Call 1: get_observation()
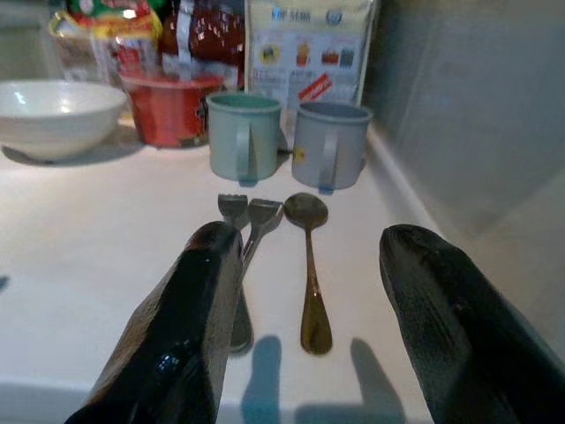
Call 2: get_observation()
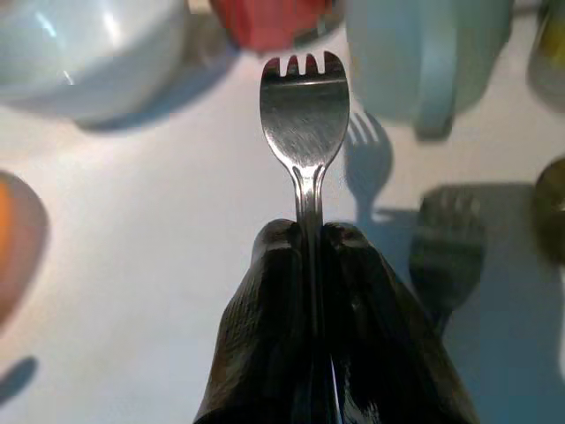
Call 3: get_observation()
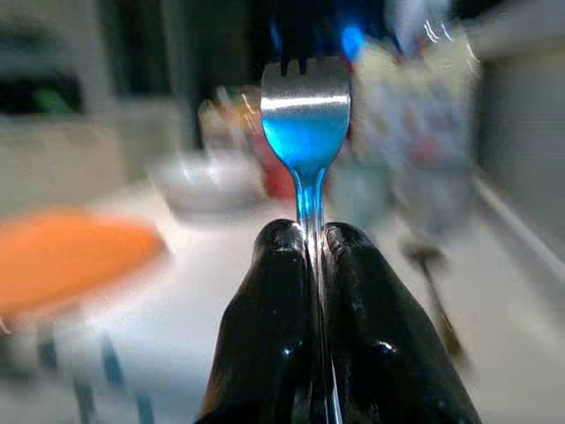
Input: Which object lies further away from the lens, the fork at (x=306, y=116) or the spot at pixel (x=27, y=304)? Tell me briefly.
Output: The spot at pixel (x=27, y=304) is the more distant one.
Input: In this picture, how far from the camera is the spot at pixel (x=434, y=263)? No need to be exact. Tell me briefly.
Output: About 35 cm from the camera.
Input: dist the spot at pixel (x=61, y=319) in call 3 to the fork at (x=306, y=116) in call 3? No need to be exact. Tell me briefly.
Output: About 28 cm.
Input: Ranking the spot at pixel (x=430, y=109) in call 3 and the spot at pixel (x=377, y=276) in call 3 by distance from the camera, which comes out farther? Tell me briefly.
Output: That would be the spot at pixel (x=430, y=109) in call 3.
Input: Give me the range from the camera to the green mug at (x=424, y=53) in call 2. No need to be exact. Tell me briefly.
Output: That's 13 cm.
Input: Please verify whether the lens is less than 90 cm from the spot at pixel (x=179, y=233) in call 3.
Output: Yep.
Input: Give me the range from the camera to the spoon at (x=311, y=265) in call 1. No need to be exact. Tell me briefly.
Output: I'd estimate 26 cm.
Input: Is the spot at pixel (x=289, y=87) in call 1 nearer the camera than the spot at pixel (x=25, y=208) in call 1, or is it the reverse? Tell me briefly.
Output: The spot at pixel (x=25, y=208) in call 1 is closer to the camera.
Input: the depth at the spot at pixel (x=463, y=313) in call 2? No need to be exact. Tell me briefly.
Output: Roughly 13 cm from the viewpoint.
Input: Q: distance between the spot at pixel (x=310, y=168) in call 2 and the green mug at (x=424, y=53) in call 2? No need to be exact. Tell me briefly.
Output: approx 7 cm
